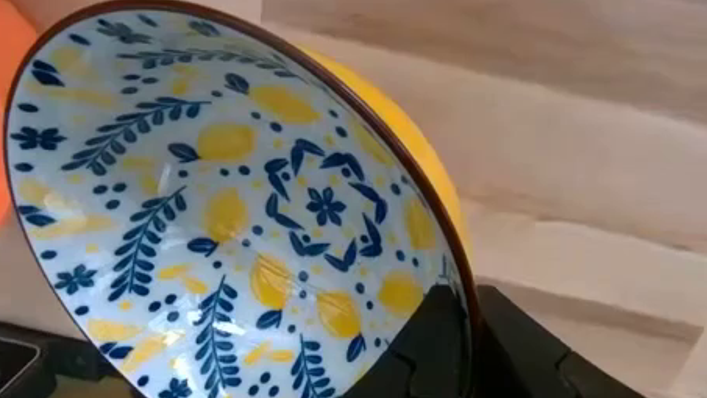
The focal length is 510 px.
how far away is the point at column 562, row 350 from the point at column 188, row 238
[mm] Roughly is fine. Answer: 118
Quick one: depth of the point at column 362, row 294 (mm)? Roughly is fine. Answer: 146
closer to camera: the point at column 188, row 238 or the point at column 308, row 122? Answer: point at column 308, row 122
Which of these is closer to the viewer: the point at column 214, row 344 or the point at column 562, row 350? Answer: point at column 562, row 350
What's the range from the camera to the point at column 99, row 230 (mm)? Roughly is fine. Answer: 149
Find the distance between the point at column 325, row 195 and the point at column 308, row 122. [mm] Roughly is fine. Answer: 22
How far is the point at column 325, row 195 from me, looking through this camera (mm)? Roughly is fine. Answer: 143
